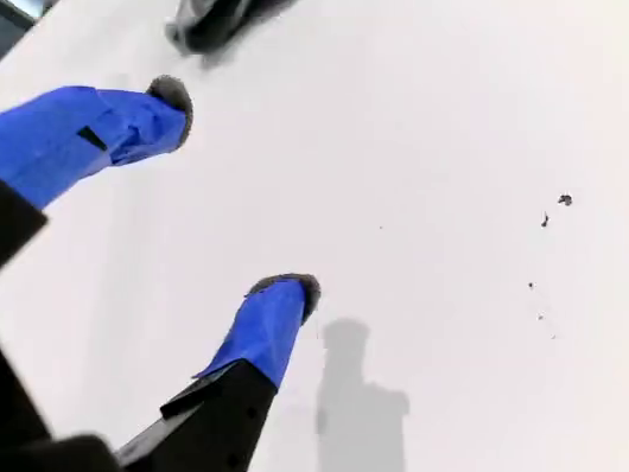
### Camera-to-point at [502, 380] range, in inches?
5.7 inches

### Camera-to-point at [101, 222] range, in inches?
11.7 inches

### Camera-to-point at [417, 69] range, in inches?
7.7 inches

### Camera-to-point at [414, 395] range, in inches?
6.3 inches

